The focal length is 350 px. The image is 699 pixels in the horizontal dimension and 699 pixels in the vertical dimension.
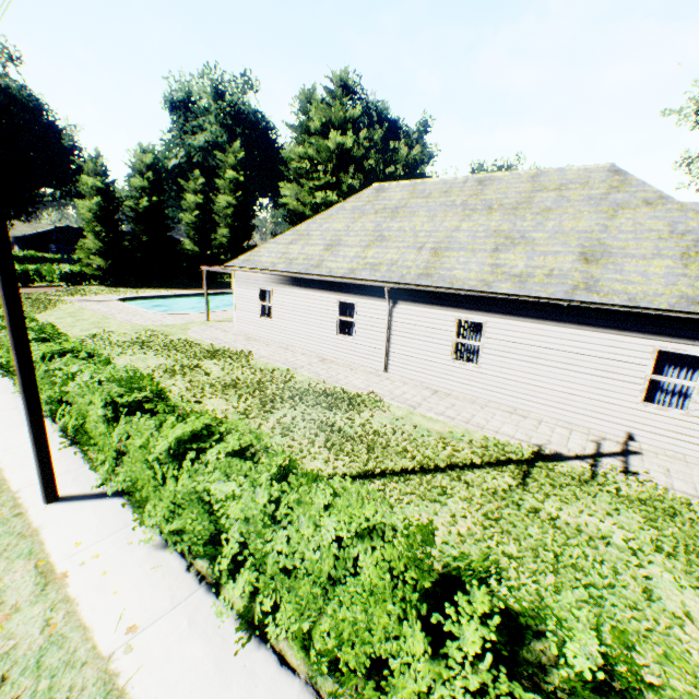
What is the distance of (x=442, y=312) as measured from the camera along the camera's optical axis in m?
11.7

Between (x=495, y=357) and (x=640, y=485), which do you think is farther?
(x=495, y=357)

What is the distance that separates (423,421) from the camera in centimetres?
961

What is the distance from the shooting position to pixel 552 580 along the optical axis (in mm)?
4949

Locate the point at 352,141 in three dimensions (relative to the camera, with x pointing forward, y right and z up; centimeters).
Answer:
(3962, 31, 2359)

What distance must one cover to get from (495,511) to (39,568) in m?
6.87

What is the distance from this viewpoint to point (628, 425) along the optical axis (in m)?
9.11

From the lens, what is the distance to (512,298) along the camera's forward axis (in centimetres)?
986

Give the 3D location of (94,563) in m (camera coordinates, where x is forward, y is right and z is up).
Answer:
(4.73, -3.45, -2.89)

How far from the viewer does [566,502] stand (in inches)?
258

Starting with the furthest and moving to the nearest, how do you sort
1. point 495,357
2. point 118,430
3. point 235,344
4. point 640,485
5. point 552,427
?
point 235,344 > point 495,357 > point 552,427 > point 640,485 > point 118,430

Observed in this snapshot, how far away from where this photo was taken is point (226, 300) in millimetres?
36188

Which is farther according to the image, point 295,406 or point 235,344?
point 235,344

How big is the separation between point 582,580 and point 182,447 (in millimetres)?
6014

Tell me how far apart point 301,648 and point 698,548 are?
6.33 meters

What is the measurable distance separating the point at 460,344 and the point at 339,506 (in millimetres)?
9093

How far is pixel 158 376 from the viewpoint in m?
11.8

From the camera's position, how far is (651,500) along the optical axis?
6691 mm

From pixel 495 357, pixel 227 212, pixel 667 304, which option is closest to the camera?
pixel 667 304

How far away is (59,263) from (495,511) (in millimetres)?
72455

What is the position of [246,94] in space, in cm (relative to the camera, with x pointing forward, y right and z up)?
(4788, -1414, 3493)

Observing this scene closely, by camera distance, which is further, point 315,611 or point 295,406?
point 295,406

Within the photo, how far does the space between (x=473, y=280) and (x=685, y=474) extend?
687cm
